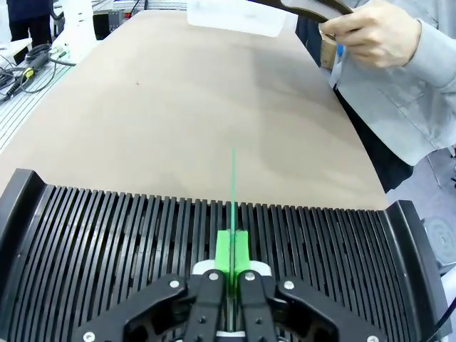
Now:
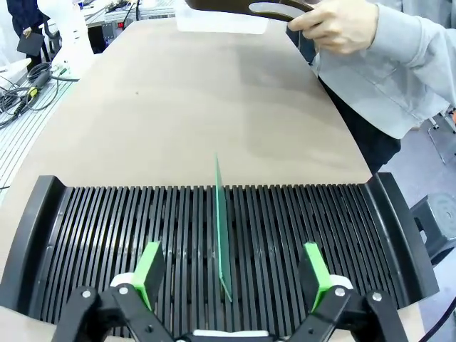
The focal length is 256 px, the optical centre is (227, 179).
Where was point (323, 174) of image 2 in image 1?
[339, 197]
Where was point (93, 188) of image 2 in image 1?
[77, 189]
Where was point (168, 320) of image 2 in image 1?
out of view
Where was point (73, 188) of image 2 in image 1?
[54, 187]
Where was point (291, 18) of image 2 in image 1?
[325, 19]
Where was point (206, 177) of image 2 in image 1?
[210, 190]
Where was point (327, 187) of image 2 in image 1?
[346, 211]
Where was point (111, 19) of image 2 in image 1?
[118, 8]
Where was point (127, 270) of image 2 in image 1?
[110, 296]
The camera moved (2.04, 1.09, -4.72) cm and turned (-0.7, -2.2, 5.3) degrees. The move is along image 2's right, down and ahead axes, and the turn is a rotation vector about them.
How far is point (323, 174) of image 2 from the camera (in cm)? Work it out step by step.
Same point in image 1: (339, 197)
Lens distortion: too large to triangulate
Depth: about 35.7 cm
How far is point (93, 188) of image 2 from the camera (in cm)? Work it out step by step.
Same point in image 1: (77, 189)
Lens distortion: too large to triangulate
Depth: about 29.6 cm
